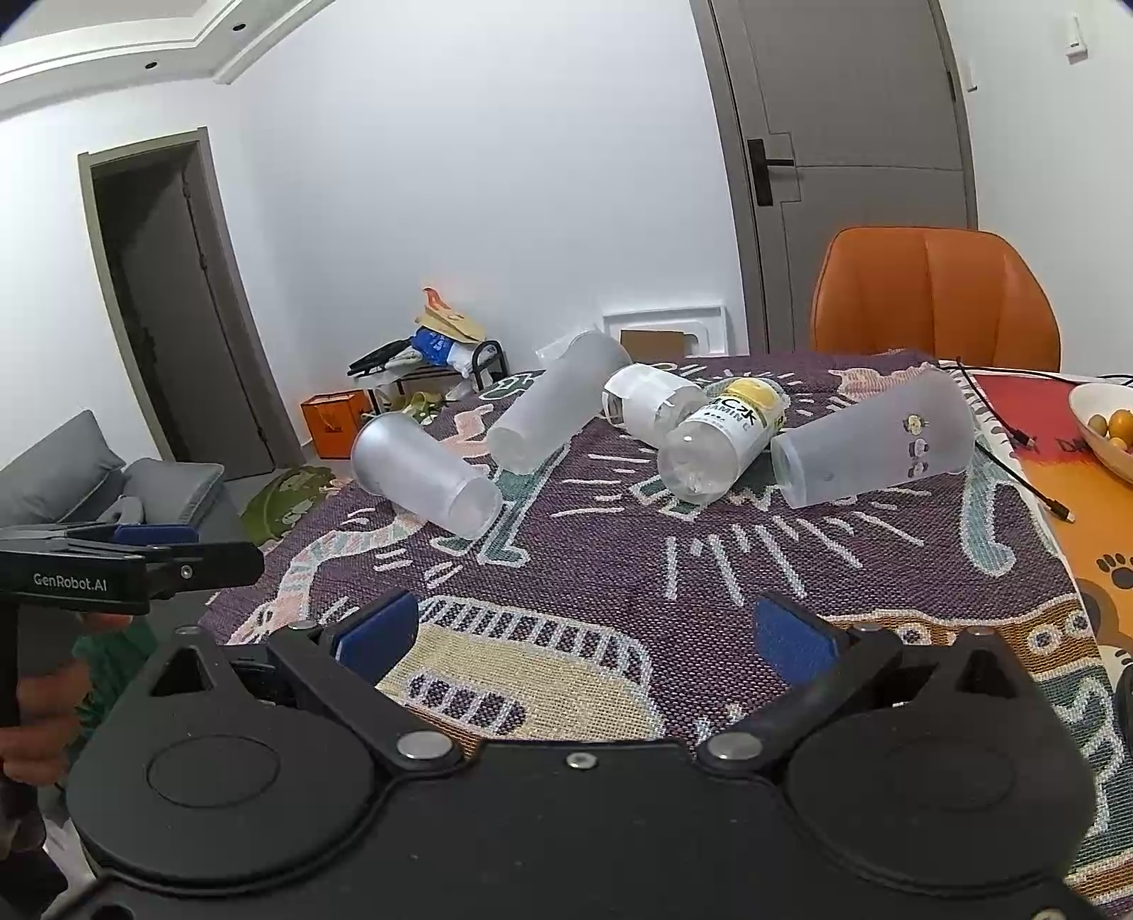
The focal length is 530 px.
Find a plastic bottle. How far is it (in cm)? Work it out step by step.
Position in the image: (702, 458)
Opposite edges: (695, 412), (751, 462)
Apparent span = sqrt((751 - 695)^2 + (462 - 412)^2) = 75 px
Real span ≈ 5.7 cm
Distance from the camera = focal length * real span / apparent span = 530 * 5.7 / 75 = 40.3 cm
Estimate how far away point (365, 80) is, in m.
1.693
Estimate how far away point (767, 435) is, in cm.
41.7
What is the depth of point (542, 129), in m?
1.643
